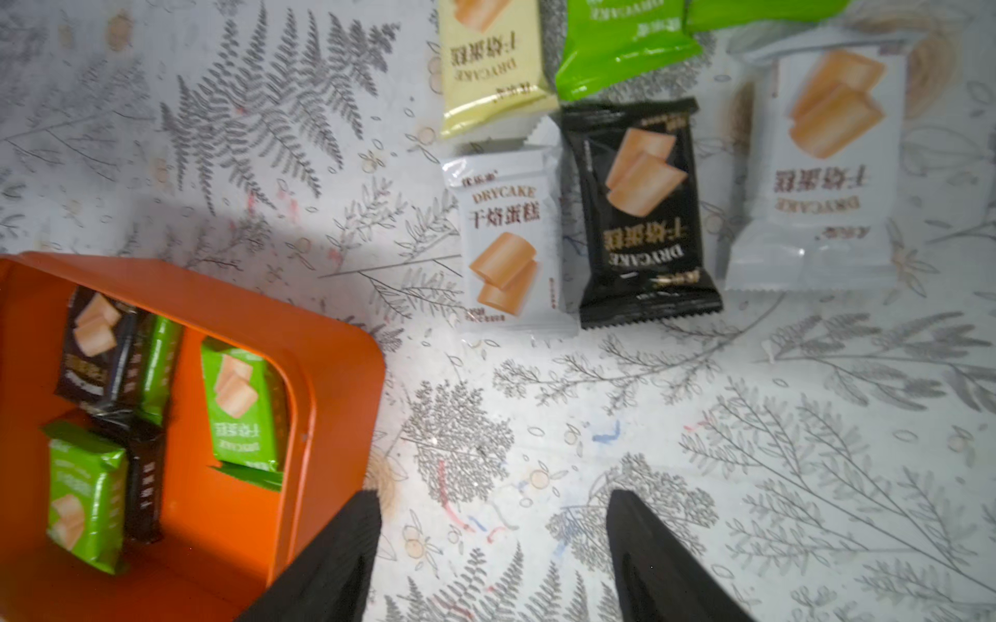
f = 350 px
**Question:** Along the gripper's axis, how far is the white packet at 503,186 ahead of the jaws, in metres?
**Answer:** approx. 0.094 metres

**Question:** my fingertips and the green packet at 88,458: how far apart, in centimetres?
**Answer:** approx. 24.7 centimetres

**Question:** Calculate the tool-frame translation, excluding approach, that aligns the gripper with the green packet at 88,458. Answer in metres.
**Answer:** 0.226 metres left / 0.067 metres down

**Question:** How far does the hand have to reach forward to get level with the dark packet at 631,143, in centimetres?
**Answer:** approx. 9.1 centimetres

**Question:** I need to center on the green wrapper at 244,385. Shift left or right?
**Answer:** left

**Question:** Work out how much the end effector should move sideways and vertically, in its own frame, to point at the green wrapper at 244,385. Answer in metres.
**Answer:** 0.135 metres left / 0.029 metres down

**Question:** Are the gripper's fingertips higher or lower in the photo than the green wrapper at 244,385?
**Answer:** lower

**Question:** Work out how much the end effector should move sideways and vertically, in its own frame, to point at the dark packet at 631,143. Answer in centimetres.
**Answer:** 5.4 centimetres right / 8.1 centimetres up

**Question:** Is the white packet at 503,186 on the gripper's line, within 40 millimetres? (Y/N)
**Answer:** N

